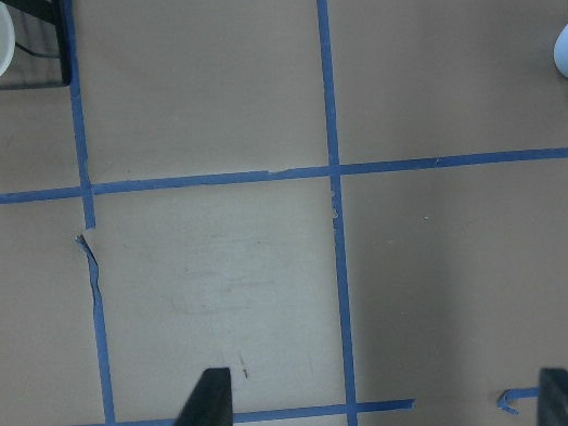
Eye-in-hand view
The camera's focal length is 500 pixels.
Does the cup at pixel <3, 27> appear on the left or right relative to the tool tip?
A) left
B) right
A)
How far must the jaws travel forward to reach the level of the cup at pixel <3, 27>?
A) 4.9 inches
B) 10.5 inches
B)
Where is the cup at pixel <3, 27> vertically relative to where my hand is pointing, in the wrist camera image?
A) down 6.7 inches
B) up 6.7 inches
B)
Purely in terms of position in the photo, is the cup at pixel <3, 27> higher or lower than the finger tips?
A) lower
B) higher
B)
